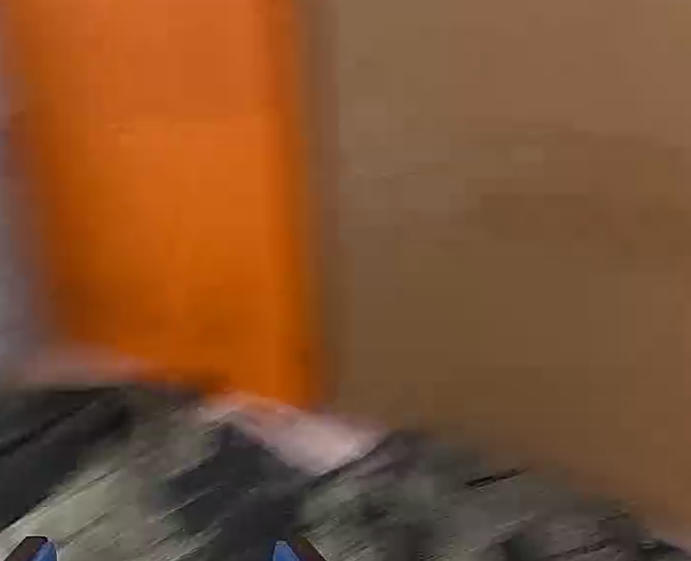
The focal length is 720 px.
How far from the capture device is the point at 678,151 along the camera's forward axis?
0.260m

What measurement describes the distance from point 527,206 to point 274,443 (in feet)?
0.587

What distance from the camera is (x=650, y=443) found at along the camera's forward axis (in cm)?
30.8

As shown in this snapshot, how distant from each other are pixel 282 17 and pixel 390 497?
224 mm

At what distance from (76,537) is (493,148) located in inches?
9.82

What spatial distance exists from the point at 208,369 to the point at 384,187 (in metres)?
0.159

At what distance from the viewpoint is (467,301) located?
0.337 metres

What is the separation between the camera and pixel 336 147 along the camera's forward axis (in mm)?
343

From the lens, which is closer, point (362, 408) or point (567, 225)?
point (567, 225)

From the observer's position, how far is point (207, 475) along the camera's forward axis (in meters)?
0.349

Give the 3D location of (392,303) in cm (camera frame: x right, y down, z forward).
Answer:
(2.3, 1.1, 36.0)

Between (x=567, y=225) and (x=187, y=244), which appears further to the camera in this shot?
(x=187, y=244)

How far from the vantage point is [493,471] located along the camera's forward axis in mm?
346

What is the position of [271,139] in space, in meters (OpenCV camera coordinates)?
(-0.033, -0.067, 0.349)

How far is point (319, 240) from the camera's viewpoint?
366 millimetres

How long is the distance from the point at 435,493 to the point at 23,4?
1.118 feet

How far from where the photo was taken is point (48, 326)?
1.524 ft

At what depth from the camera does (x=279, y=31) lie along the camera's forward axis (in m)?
0.330

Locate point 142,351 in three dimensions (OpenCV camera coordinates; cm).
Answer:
(-12.4, 4.3, 44.1)

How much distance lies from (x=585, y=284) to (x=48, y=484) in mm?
274
